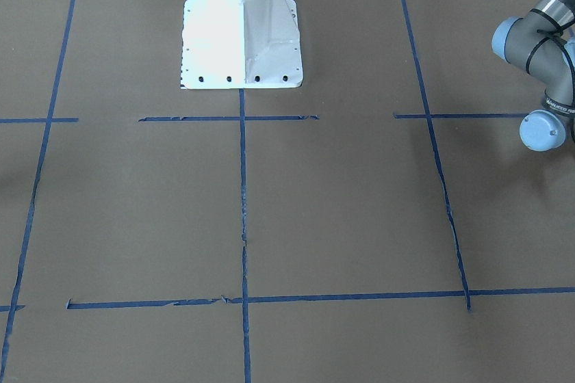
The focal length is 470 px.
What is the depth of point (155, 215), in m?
0.89
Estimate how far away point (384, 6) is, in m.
1.15
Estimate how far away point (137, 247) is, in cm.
87.4
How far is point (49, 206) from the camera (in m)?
0.89
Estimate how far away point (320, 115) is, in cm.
100.9
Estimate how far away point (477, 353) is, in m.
0.81
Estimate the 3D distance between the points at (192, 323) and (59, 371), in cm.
22.5
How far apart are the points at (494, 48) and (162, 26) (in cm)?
72.1
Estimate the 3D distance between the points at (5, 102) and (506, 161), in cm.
105.0
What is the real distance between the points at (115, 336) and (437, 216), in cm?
63.6
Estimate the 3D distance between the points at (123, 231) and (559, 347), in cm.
80.4
